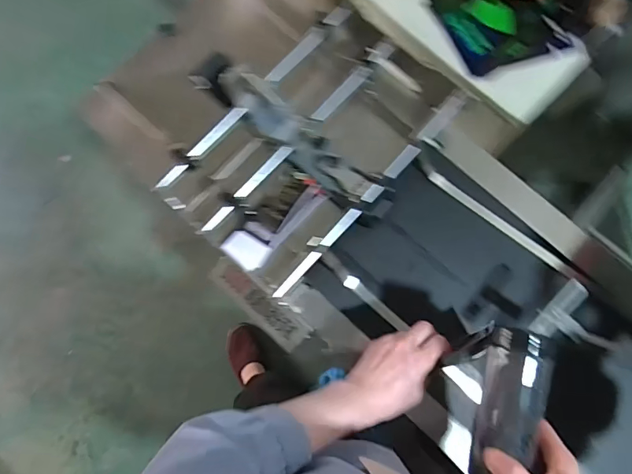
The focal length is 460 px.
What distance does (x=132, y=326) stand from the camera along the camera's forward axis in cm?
134.3

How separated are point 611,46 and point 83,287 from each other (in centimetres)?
145.4

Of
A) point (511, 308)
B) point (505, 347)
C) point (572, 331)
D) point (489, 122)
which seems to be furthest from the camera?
point (489, 122)

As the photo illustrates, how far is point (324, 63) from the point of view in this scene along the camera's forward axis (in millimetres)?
826

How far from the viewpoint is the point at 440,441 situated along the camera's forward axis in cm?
65.1

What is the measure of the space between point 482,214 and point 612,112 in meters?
1.051

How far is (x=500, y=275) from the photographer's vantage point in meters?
0.687

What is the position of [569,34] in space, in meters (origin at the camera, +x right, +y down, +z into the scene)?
(0.509, -0.407, 0.898)

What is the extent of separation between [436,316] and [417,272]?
0.242 feet

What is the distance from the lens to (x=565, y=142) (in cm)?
129.0

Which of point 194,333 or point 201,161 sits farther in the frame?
point 194,333

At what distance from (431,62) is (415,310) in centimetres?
50.4

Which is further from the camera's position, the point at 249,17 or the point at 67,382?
the point at 67,382

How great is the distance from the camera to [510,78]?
896mm

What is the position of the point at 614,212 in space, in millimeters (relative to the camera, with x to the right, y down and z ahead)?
(888, -71, 1327)

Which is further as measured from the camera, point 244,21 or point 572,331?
point 244,21

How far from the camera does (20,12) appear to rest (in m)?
1.660

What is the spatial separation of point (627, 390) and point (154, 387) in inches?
45.02

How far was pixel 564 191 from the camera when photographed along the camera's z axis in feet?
4.453

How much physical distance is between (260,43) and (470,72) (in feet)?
1.353

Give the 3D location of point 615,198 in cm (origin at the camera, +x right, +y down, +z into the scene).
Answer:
(89.1, -11.3, 132.5)

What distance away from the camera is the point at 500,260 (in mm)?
691

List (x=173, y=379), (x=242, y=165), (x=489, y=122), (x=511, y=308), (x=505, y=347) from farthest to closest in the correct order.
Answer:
(x=173, y=379) > (x=489, y=122) > (x=242, y=165) > (x=511, y=308) > (x=505, y=347)
